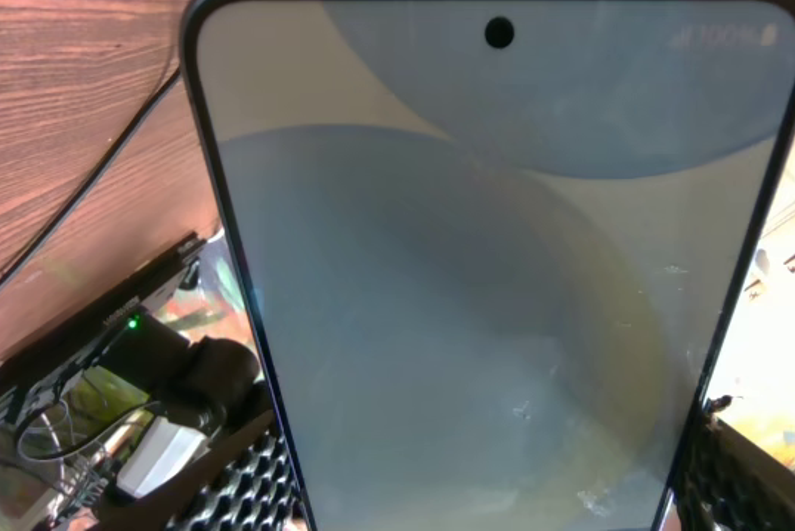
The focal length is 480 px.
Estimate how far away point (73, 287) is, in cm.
38.5
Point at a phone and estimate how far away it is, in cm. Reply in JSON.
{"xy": [497, 161], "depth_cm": 6.4}
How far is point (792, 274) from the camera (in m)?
0.952
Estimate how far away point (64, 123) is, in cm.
24.6
